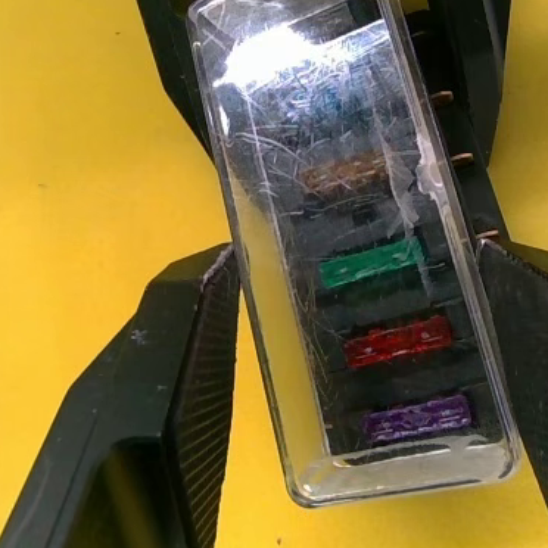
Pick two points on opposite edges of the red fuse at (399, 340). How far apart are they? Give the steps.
Real span ≈ 1.9 cm
Edges: (345, 353), (450, 329)
Span in the image = sqrt((450 - 345)^2 + (353 - 329)^2) = 108 px
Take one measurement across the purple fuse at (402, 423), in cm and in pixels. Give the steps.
Real span ≈ 1.8 cm
Edges: (366, 431), (468, 409)
Span in the image = sqrt((468 - 366)^2 + (431 - 409)^2) = 104 px
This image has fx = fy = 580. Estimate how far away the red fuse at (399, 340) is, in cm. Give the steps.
Depth = focal length * real span / span in the image = 580 * 1.9 / 108 = 10.2 cm
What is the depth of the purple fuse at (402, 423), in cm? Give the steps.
Depth = focal length * real span / span in the image = 580 * 1.8 / 104 = 10.0 cm
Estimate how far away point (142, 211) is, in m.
0.152
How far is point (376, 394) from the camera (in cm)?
9.9
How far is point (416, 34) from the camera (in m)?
0.128
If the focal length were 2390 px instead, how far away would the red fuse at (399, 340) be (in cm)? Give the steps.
Depth = focal length * real span / span in the image = 2390 * 1.9 / 108 = 42.0 cm
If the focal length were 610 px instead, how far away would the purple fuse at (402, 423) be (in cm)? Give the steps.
Depth = focal length * real span / span in the image = 610 * 1.8 / 104 = 10.6 cm
